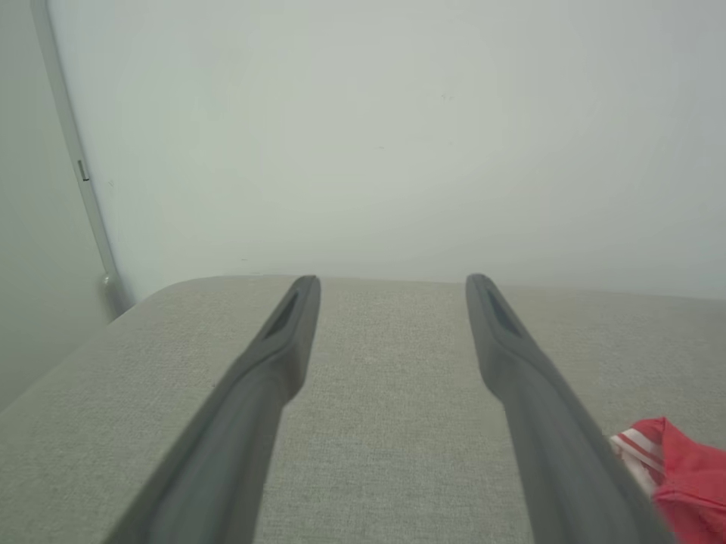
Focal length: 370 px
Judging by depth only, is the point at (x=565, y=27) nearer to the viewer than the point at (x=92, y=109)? yes
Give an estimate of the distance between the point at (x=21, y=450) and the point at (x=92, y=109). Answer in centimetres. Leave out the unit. 61.0
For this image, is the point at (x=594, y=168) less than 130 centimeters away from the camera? yes
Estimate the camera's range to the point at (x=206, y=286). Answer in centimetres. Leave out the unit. 53.4
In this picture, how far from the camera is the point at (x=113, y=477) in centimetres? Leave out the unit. 26.3
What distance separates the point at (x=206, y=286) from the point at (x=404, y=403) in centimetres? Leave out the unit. 34.9
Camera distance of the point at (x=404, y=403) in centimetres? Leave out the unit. 30.3
